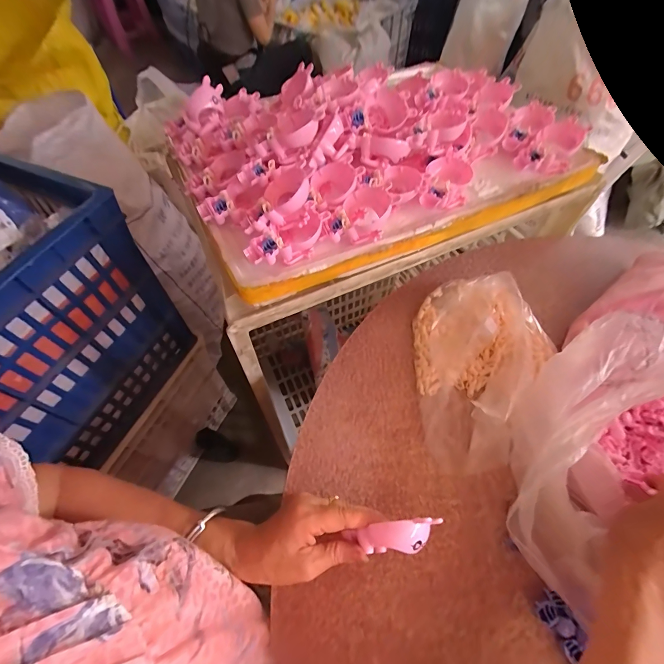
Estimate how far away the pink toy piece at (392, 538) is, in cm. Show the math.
Endpoints: (342, 533), (442, 522)
Physical size ≈ 9.1 cm
Size in pixels = √((442 − 342)² + (533 − 522)²) = 101 px
Focal length ≈ 340 px
Depth = focal length × physical size ÷ size in pixels = 340 × 9.1 ÷ 101 = 30.6 cm
